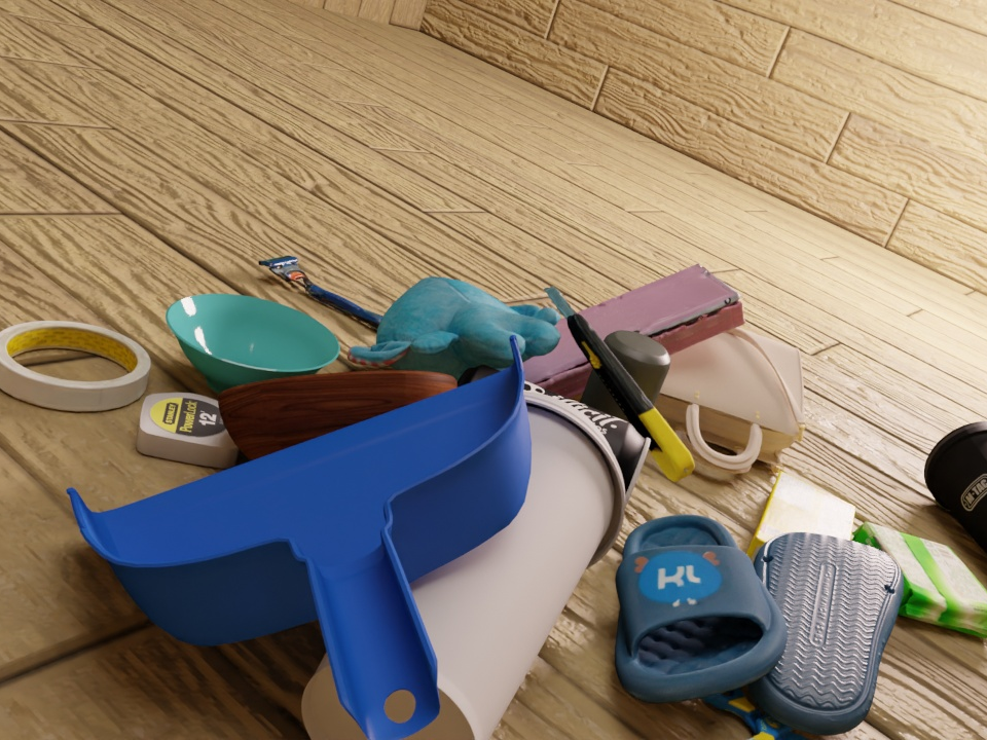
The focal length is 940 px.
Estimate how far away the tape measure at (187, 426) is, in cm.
61.9
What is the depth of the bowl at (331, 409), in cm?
60.4
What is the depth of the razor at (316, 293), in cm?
89.1
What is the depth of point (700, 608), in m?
0.568
